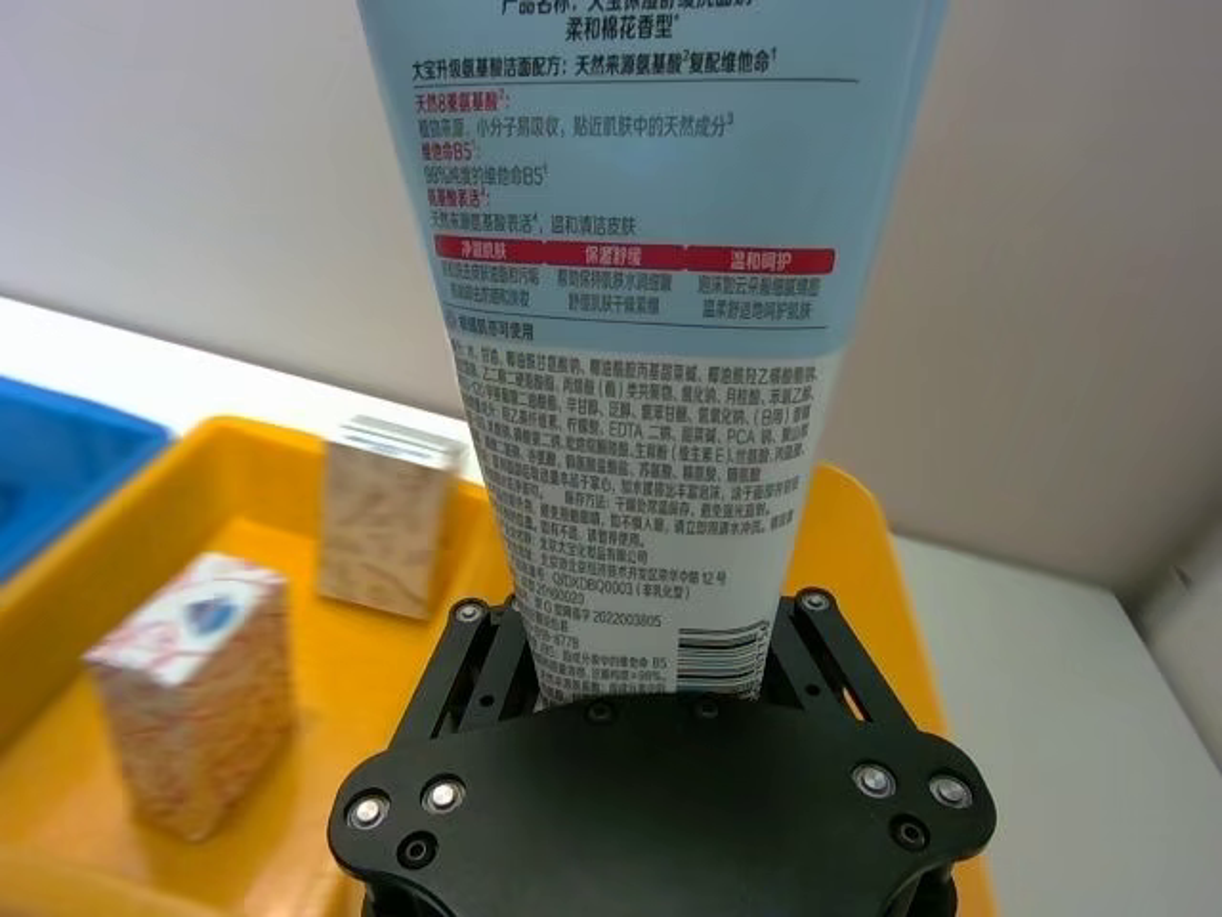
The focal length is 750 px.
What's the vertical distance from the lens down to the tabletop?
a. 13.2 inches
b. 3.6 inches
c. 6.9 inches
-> a
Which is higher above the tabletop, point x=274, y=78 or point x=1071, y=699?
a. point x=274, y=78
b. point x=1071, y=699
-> a
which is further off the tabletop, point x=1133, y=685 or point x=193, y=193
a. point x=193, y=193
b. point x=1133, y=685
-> a
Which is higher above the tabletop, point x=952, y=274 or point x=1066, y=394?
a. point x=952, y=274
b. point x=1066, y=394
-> a
